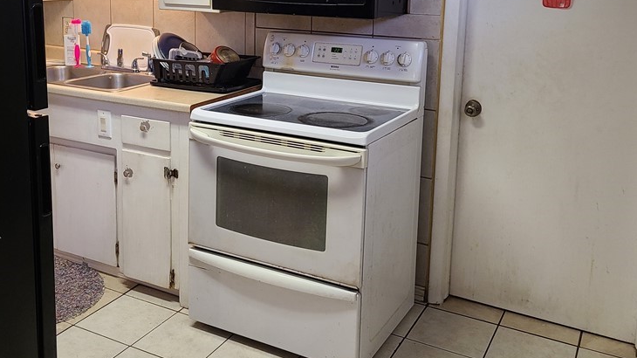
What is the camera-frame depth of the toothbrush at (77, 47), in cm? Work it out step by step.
Edges: (76, 18), (75, 66)
True size parallel to the image plane ≈ 26.3 cm
Size in pixels = √((76 - 75)² + (66 - 18)²) = 48 px
Focal length ≈ 670 px
Distance from the camera = focal length · true size / size in pixels = 670 · 26.3 / 48 = 367.1 cm
